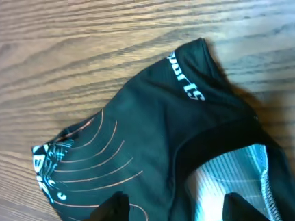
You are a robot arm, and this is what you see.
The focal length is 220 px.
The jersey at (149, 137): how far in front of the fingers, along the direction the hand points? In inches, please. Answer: 3.2in
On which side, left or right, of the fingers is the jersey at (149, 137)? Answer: left
